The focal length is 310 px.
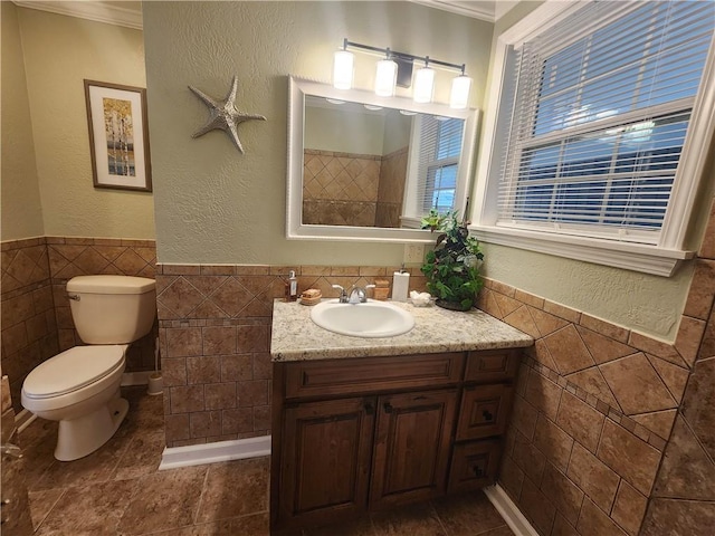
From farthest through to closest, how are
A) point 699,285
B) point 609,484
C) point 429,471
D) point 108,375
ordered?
point 108,375
point 429,471
point 609,484
point 699,285

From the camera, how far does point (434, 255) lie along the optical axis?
1.66 m

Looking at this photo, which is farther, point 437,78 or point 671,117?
point 437,78

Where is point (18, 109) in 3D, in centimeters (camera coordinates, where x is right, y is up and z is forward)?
(-185, 86, 167)

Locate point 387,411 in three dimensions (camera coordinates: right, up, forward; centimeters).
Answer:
(12, -56, 120)

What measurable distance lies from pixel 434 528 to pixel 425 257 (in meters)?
1.28

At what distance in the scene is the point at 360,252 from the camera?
167 cm

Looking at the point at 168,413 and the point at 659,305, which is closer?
the point at 659,305

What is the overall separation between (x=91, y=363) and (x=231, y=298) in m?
0.86

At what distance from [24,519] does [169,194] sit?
48.3 inches

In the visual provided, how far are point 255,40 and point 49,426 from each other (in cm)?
241

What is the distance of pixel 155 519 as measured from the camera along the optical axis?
1.32m

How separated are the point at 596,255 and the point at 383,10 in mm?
1433

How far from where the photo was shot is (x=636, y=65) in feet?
3.28

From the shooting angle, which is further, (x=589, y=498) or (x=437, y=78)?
(x=437, y=78)

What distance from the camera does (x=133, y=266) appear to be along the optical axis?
2.03 m

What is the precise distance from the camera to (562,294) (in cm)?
120

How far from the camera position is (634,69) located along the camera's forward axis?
1014 mm

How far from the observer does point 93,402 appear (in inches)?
60.1

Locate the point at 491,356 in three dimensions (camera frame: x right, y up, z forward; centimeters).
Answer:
(56, -38, 130)

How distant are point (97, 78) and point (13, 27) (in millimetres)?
385

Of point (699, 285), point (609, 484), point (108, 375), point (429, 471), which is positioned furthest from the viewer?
point (108, 375)

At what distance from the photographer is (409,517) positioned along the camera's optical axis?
140cm
